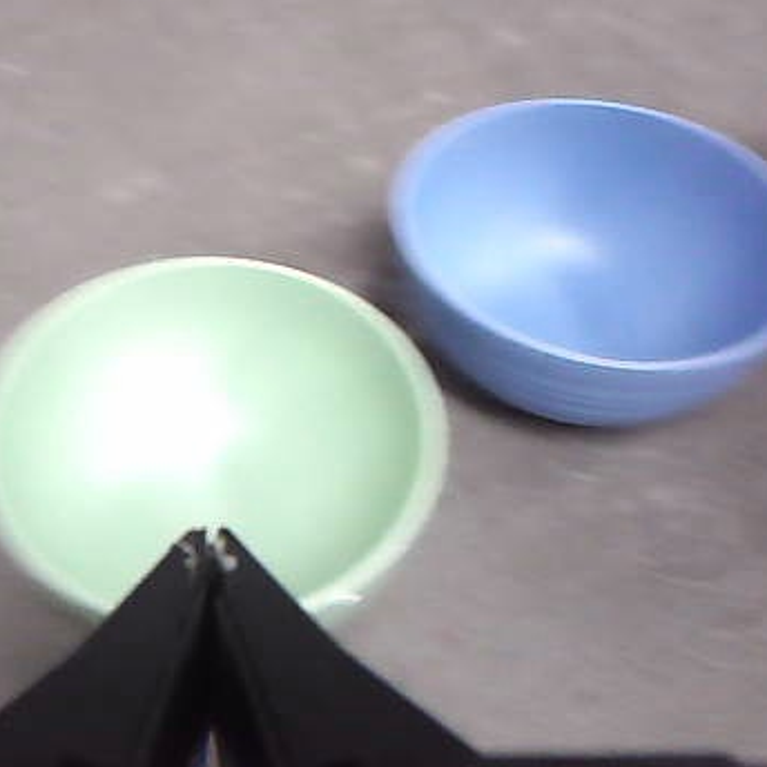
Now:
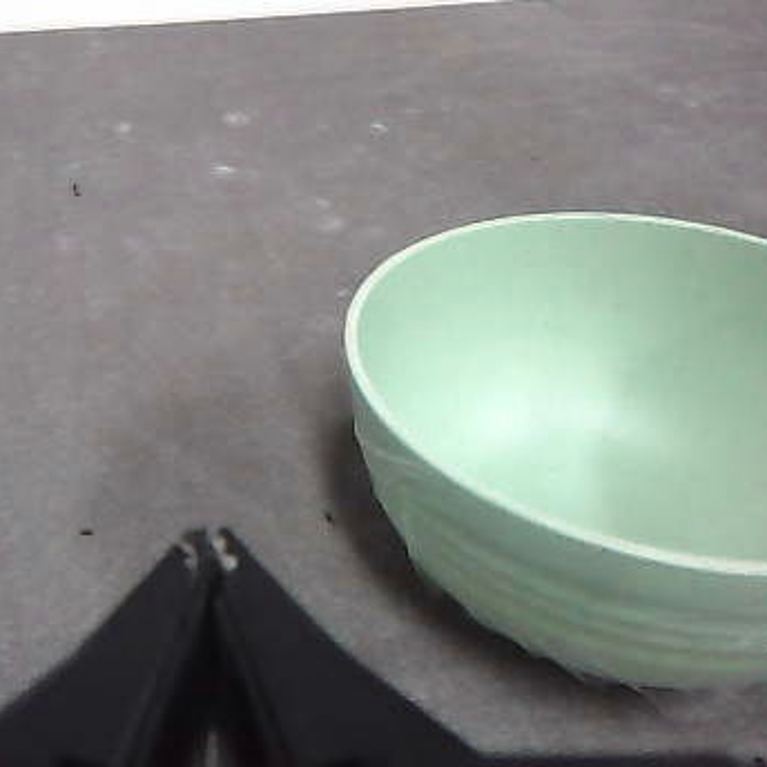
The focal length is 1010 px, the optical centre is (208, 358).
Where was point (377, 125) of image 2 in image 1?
[15, 73]
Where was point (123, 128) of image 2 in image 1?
out of view
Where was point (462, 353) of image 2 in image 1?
[82, 397]
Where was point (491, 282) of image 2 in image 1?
[92, 338]
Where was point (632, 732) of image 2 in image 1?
hidden
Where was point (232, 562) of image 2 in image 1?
on the gripper
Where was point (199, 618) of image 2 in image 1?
on the gripper
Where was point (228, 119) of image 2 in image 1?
out of view
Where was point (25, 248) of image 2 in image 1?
out of view
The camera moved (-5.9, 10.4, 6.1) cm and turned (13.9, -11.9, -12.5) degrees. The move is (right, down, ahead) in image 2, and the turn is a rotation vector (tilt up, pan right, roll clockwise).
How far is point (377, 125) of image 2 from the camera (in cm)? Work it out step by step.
In image 1: (15, 73)
Lens distortion: small
Corrected for the turn = (15, 73) rotated by (-13.9, 11.9, 12.5) degrees = (266, 316)
Shift in y = 316 - 125 = 191 px
Pixels from centre = 316 - 358 = -42 px
Depth = (focal length * move down - pixels from centre * move ahead) / shift = (1010 * 10.4 - (-42) * 6.1) / 191 = (10504 - (-256.2)) / 191 = 10760.2 / 191 = 56.3 cm
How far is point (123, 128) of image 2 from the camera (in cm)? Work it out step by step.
In image 1: out of view, so can't triangulate
Depth ≈ 57.1 cm
